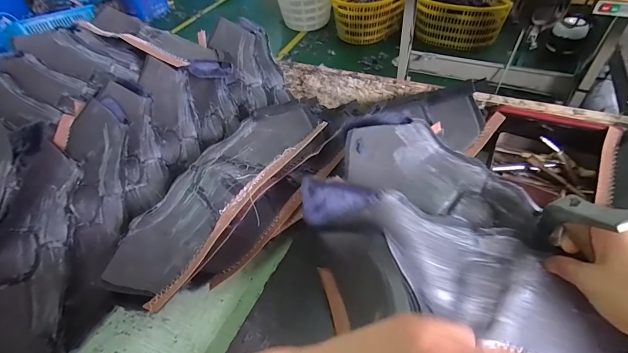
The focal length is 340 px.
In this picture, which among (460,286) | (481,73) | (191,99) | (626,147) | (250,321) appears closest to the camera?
(460,286)

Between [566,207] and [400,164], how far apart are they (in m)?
0.145

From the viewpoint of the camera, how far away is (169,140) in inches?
18.84

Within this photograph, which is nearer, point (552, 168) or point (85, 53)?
point (552, 168)

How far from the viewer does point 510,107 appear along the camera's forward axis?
0.451m

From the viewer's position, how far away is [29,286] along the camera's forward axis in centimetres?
36.5

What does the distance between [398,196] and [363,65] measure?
76.87 inches

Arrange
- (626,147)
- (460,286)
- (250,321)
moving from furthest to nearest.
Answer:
(626,147) > (250,321) > (460,286)

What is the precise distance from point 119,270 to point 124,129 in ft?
0.647

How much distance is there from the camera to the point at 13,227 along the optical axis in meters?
0.370

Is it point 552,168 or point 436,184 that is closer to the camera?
point 436,184

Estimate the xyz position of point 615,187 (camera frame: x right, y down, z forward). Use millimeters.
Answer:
(339, 13, 377)

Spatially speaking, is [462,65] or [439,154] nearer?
[439,154]

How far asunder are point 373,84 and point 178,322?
0.418m

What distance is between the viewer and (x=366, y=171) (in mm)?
356

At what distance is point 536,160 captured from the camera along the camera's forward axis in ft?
1.420

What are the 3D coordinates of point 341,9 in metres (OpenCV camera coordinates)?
(0.178, -1.069, 2.147)

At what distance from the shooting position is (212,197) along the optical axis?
0.352 meters

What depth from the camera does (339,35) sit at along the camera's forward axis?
2.316 metres

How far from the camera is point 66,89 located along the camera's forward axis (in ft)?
1.621

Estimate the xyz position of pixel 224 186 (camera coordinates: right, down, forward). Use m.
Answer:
(-0.093, 0.010, 0.349)

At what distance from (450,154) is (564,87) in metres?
1.531

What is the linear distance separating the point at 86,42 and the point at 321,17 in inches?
83.55
